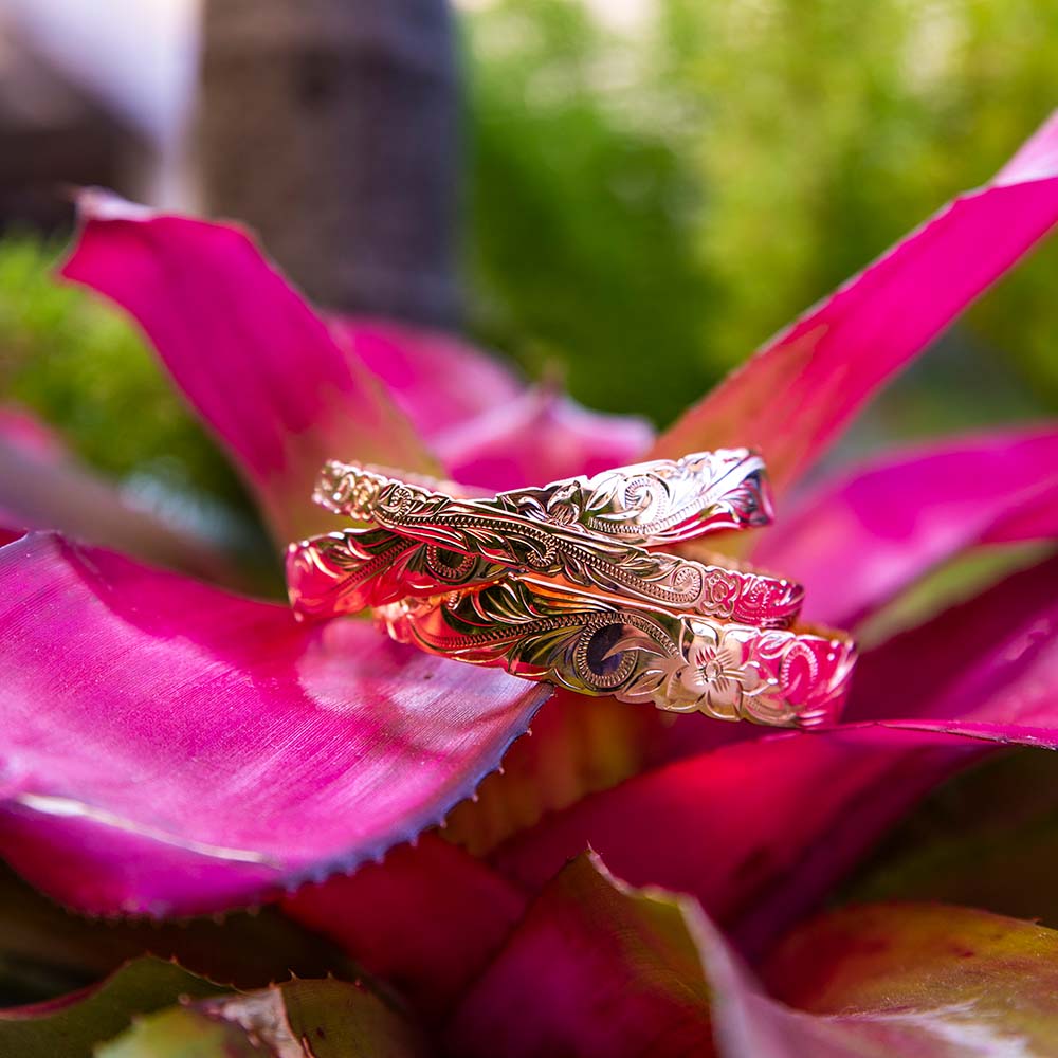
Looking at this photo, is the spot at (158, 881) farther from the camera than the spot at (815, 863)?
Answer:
No.
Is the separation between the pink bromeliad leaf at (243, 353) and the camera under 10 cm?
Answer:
No.
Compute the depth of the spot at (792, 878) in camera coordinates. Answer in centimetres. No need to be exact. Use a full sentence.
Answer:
The spot at (792, 878) lies at roughly 25 cm from the camera.
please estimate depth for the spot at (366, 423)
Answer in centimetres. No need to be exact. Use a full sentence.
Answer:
The picture puts the spot at (366, 423) at a depth of 26 cm.
